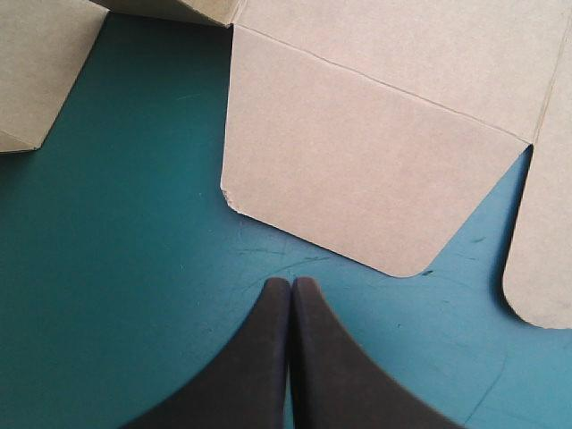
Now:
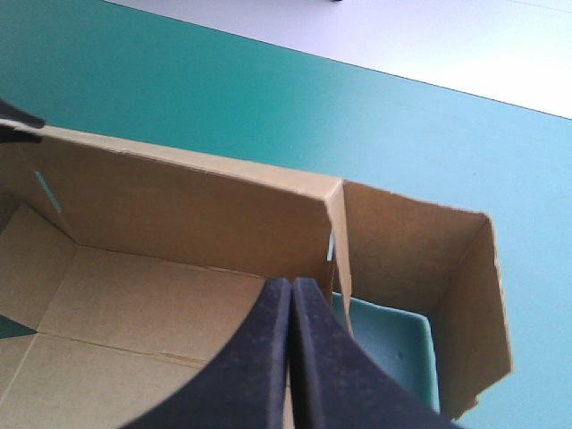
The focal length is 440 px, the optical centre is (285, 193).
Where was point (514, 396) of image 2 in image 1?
out of view
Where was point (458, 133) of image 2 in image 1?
out of view
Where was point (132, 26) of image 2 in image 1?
out of view
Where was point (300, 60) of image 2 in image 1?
out of view
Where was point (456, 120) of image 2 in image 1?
out of view
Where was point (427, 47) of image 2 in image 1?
out of view
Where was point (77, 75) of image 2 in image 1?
out of view
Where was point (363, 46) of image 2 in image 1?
out of view
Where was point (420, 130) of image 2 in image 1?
out of view
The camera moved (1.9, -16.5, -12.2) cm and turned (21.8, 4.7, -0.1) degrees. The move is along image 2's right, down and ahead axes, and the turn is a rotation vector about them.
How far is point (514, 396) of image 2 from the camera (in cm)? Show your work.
In image 1: out of view, so can't triangulate
Estimated depth ≈ 41.0 cm
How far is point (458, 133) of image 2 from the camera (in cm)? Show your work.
In image 1: out of view, so can't triangulate
Estimated depth ≈ 58.4 cm
